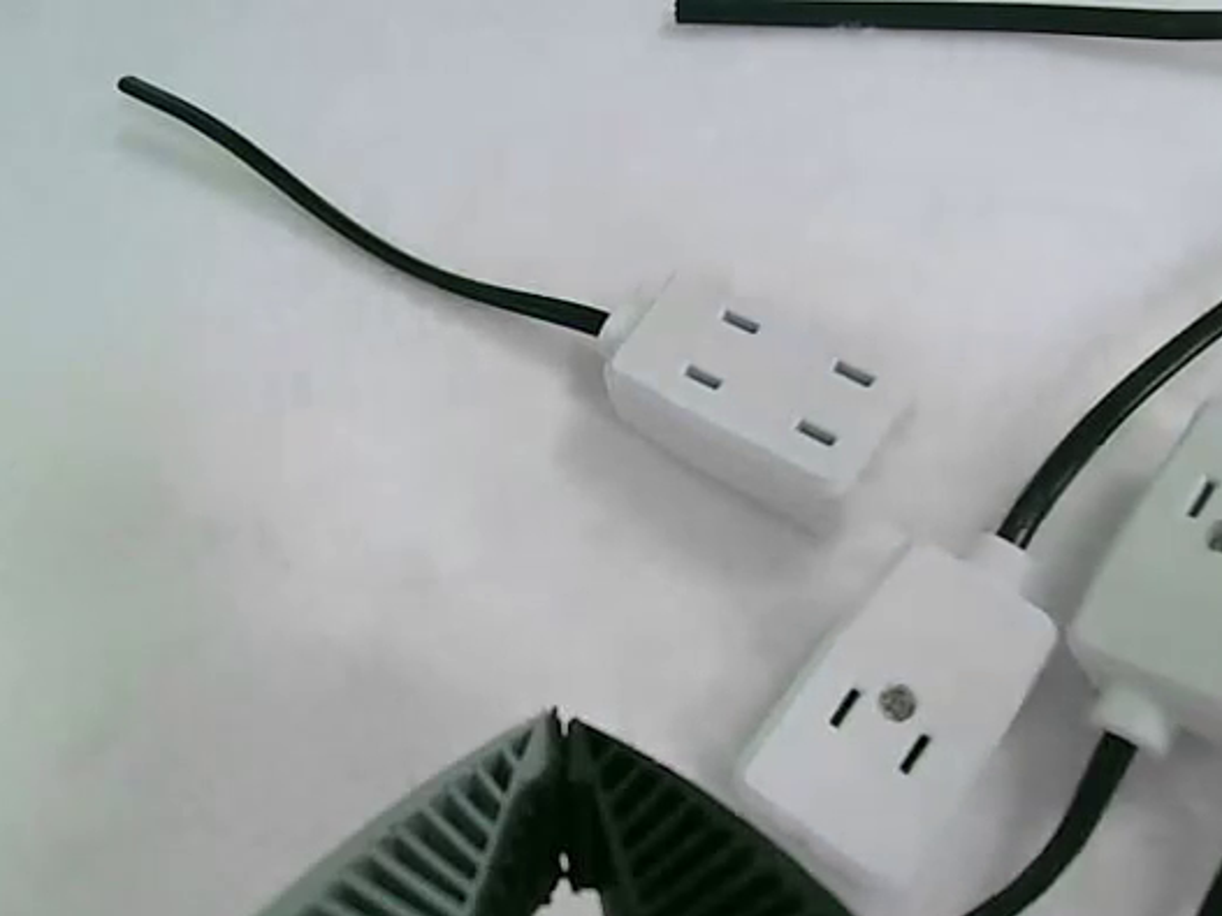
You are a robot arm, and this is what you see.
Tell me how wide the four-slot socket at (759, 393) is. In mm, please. 25mm
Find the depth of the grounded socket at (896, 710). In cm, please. 14cm
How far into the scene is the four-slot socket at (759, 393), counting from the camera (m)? 0.16m
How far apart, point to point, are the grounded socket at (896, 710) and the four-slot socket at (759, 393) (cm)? 5cm
